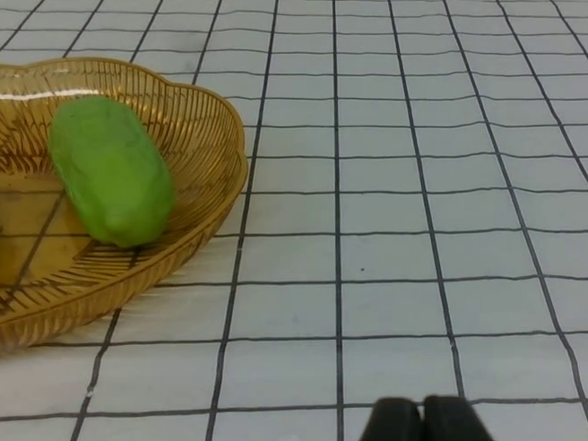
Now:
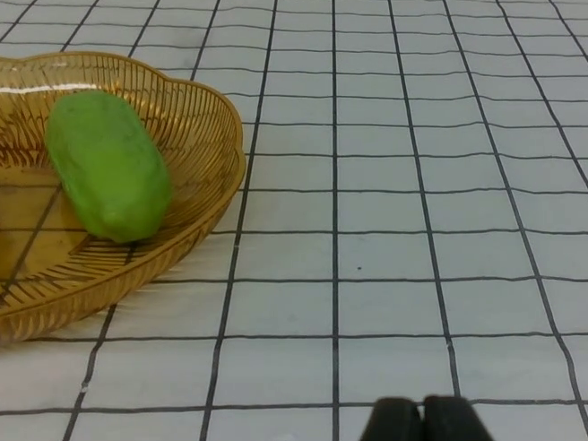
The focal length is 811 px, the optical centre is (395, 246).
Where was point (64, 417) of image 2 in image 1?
[70, 421]
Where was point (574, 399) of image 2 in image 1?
[577, 397]
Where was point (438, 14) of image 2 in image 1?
[439, 15]
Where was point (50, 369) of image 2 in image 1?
[55, 374]
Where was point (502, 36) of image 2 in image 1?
[502, 35]
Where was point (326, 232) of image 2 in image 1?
[329, 234]
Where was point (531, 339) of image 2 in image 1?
[534, 338]
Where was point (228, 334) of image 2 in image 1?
[232, 337]
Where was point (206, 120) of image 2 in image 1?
[208, 124]
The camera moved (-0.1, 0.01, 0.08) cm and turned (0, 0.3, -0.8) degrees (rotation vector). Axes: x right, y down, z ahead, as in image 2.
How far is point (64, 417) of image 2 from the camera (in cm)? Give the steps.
Same point in image 1: (70, 421)
Lens distortion: small
Corrected for the turn = (70, 421) rotated by (0, -0.3, 0.8) degrees = (63, 417)
Disparity in x = 63 - 64 = -1 px, too small to triangulate
Estimated depth ≈ 30.7 cm
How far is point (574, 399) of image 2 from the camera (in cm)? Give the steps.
Same point in image 1: (577, 397)
Lens distortion: small
Corrected for the turn = (577, 397) rotated by (0, -0.3, 0.8) degrees = (570, 399)
Disparity in x = 570 - 574 = -4 px, too small to triangulate
Estimated depth ≈ 32.8 cm
